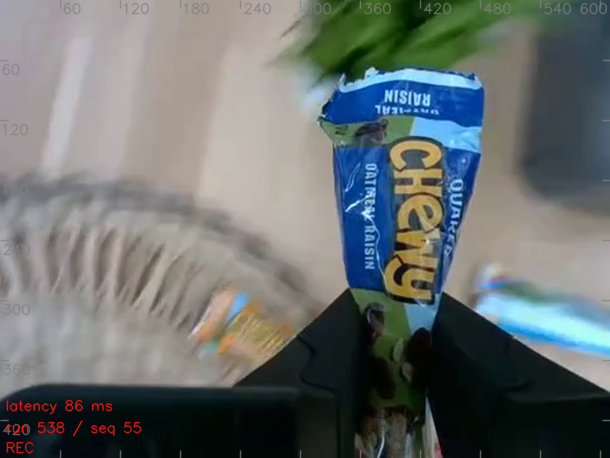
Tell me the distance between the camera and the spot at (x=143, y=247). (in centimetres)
24.5
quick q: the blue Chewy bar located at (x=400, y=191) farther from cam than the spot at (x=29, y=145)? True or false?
False.
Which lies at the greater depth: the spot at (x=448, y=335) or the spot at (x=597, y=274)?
spot at (x=597, y=274)
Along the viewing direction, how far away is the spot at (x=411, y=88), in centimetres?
7.8
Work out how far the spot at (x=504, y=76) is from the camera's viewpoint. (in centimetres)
26.9
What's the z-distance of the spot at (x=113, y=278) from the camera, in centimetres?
24.2
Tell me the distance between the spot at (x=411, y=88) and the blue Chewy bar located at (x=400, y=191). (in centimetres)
2.0
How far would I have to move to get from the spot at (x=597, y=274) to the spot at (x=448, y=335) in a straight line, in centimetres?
24.5
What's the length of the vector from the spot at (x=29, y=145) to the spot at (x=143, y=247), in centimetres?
9.2
